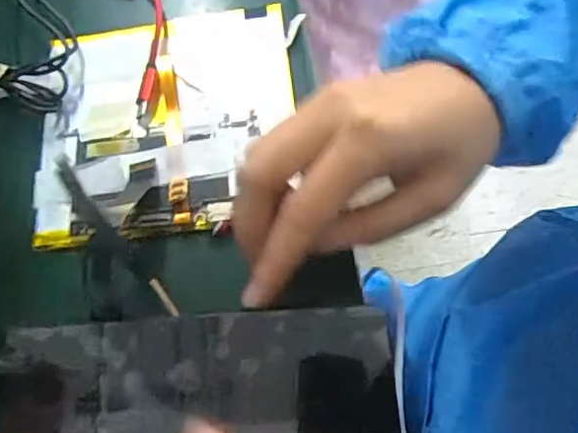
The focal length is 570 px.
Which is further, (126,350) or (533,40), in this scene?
(533,40)

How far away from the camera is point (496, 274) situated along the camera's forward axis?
0.364m

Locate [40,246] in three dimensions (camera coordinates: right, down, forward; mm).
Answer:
(-116, 14, 263)

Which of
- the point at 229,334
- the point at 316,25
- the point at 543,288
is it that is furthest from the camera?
the point at 316,25

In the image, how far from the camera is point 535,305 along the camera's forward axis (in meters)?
0.338

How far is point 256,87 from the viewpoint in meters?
0.287

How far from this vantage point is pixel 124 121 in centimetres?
28.5

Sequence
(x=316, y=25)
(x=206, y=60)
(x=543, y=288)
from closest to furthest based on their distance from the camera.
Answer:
1. (x=206, y=60)
2. (x=543, y=288)
3. (x=316, y=25)

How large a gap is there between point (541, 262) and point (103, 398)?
0.890ft

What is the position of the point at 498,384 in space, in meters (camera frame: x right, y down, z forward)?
(0.116, 0.093, 0.327)

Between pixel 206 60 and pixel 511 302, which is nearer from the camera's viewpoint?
pixel 206 60

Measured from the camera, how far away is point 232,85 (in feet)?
0.945

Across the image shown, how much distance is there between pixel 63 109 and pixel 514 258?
11.21 inches

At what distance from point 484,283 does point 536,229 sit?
6.3cm

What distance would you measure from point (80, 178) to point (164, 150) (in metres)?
0.042

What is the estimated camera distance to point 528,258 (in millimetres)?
366

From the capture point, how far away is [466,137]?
220 millimetres

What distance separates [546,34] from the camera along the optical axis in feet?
0.789

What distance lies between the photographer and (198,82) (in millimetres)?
290

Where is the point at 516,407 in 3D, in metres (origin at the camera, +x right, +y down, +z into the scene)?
(0.122, 0.103, 0.319)

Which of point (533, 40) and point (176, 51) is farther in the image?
point (176, 51)

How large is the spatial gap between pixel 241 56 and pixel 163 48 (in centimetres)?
4.2

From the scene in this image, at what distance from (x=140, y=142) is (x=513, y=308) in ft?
0.759
